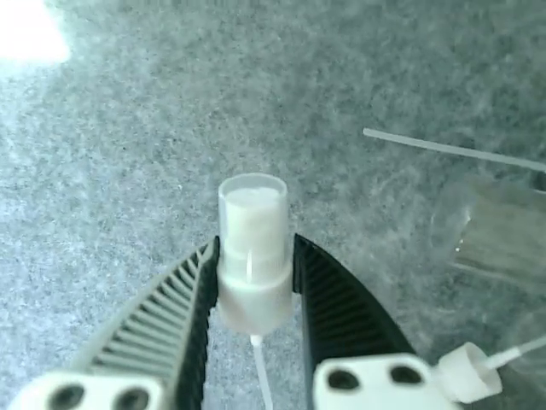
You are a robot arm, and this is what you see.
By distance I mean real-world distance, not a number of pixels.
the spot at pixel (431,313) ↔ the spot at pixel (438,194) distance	6.0 cm.
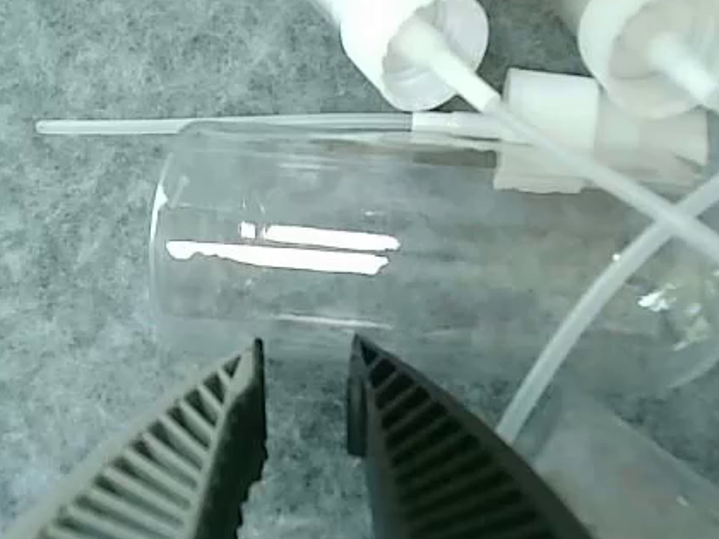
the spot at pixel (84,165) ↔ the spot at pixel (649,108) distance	10.8 cm.
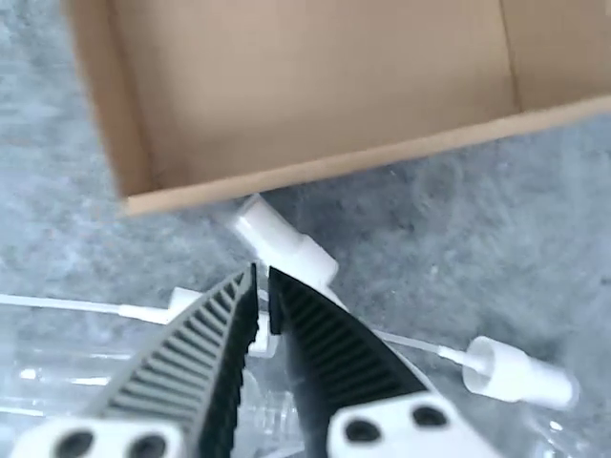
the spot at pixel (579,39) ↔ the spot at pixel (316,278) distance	12.3 cm.
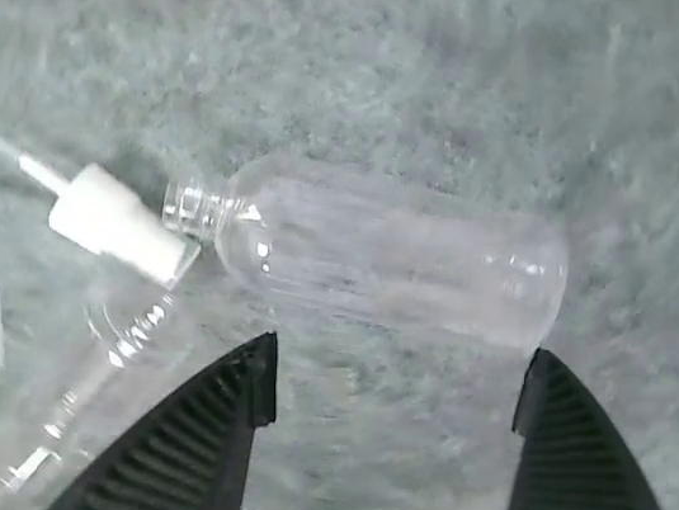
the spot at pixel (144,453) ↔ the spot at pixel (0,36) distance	13.9 cm.
